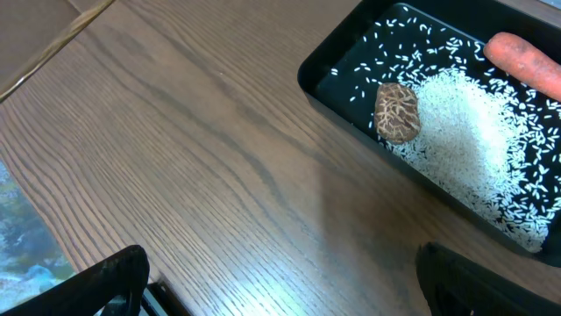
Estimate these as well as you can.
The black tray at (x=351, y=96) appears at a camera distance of 0.30 metres.
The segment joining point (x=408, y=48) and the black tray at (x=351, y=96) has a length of 0.08 metres.
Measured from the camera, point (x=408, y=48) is 0.31 metres away.
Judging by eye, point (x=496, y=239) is 0.24 metres from the camera.
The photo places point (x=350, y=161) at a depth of 0.29 metres.
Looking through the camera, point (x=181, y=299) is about 0.27 metres away.
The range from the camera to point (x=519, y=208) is 0.25 metres.
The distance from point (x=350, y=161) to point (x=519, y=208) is 0.15 metres.
